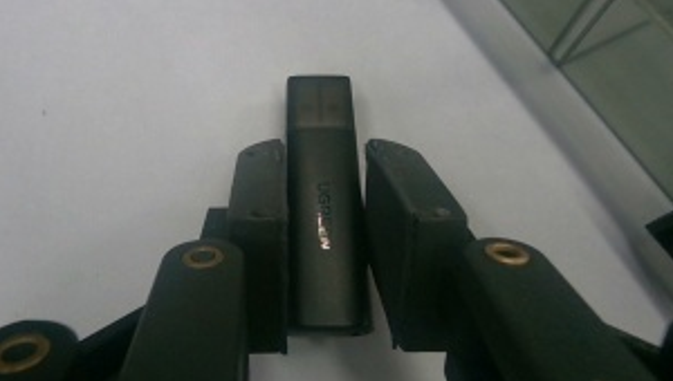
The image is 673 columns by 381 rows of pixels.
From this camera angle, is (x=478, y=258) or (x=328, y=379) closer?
(x=478, y=258)

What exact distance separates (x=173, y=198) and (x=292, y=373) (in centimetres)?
4.9

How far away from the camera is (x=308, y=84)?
0.11 meters

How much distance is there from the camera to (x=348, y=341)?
0.342 feet

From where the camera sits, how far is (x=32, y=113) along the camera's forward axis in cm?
12.1

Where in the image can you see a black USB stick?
(326,209)

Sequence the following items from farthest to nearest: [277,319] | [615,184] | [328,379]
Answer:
1. [615,184]
2. [328,379]
3. [277,319]

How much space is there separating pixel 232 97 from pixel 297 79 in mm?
24

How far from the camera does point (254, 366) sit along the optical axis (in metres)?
0.10

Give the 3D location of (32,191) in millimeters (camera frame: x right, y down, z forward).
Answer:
(-75, 0, 114)

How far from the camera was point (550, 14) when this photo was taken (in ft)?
0.41

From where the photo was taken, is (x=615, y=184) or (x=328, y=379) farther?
(x=615, y=184)

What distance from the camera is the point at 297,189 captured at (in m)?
0.10

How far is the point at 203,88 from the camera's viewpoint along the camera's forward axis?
127 millimetres

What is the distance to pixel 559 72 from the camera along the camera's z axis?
0.13 metres

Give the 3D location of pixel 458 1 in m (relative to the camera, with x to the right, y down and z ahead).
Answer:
(0.034, -0.054, 0.142)

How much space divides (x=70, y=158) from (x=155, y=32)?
43 millimetres
